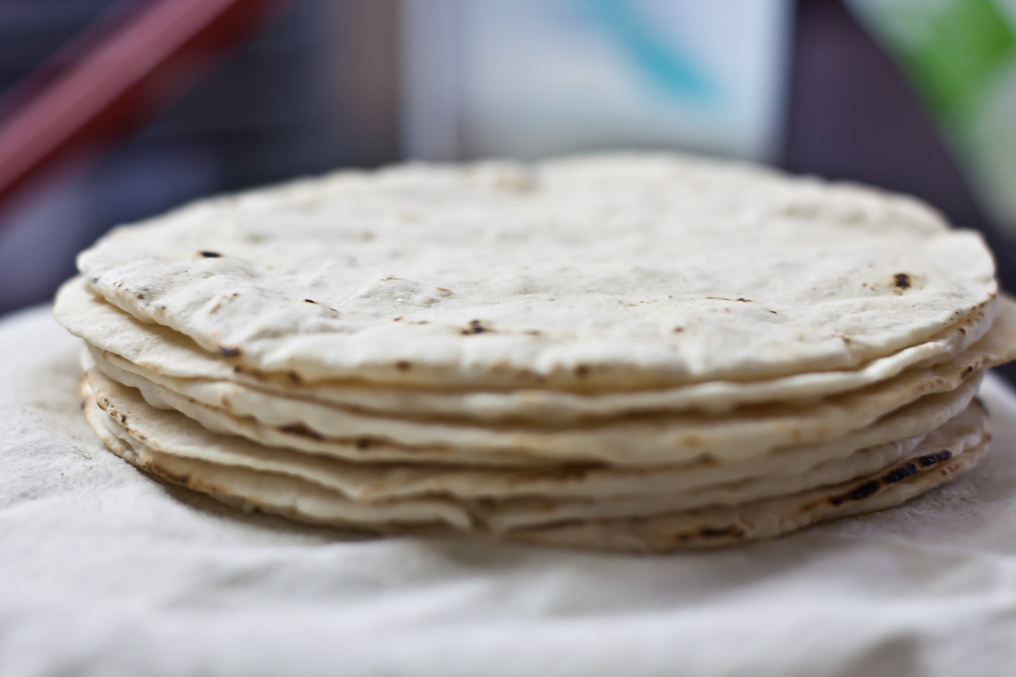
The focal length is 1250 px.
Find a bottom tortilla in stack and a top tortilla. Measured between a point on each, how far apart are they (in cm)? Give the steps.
Bottom tortilla in stack: pixel (491, 518), depth ≈ 25.6 cm
Top tortilla: pixel (548, 275), depth ≈ 31.5 cm
Offset in the image plane ≈ 5.4 cm
Depth offset = 31.5 - 25.6 = 5.9 cm
Total distance = √(offset in the image plane² + depth offset²) = √(5.4² + 5.9²) = 8.0 cm
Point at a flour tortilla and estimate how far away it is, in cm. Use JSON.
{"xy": [481, 406], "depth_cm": 24.4}
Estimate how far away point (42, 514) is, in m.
0.268
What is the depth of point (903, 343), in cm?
26.9
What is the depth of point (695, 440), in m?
0.241
